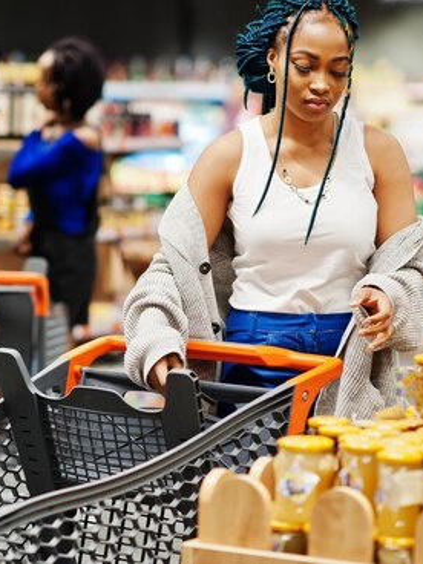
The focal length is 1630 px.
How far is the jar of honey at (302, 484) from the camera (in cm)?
233.4
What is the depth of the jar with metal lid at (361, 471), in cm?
231.1
